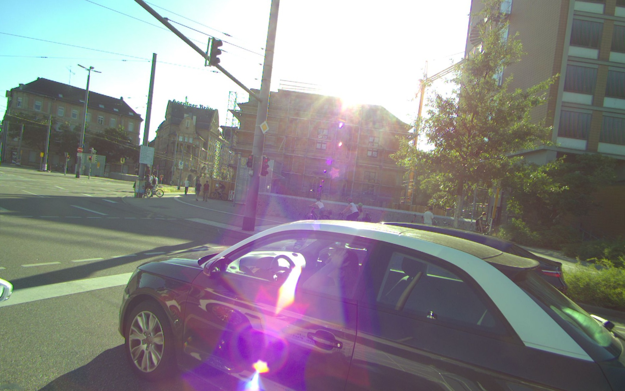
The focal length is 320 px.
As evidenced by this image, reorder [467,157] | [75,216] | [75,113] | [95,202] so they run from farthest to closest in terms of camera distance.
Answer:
[75,113], [95,202], [75,216], [467,157]

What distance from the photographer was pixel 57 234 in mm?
7845

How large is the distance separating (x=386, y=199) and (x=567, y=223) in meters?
17.0

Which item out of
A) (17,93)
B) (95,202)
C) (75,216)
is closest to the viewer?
(75,216)

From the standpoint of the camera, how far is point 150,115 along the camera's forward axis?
24051 mm

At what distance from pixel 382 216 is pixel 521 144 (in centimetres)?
1215

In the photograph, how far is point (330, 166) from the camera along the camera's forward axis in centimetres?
3731

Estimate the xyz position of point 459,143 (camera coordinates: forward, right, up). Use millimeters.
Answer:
(8905, 4047, 1625)

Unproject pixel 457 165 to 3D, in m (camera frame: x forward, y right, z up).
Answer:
(9.14, 4.08, 1.06)

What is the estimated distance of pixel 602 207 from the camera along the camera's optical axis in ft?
70.3

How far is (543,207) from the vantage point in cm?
2445

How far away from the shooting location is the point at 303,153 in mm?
37408

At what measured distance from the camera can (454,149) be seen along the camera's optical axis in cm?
904

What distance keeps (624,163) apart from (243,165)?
3233 cm

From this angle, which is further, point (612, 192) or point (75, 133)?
point (75, 133)

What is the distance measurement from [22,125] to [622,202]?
8950 cm

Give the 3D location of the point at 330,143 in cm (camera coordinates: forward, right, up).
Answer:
(3738, 198, 684)

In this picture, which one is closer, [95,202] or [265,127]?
[265,127]

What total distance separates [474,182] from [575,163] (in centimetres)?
2693

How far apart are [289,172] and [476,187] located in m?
27.3

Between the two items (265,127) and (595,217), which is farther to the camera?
(595,217)

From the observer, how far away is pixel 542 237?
21943 millimetres

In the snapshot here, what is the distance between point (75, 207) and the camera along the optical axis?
46.3 feet
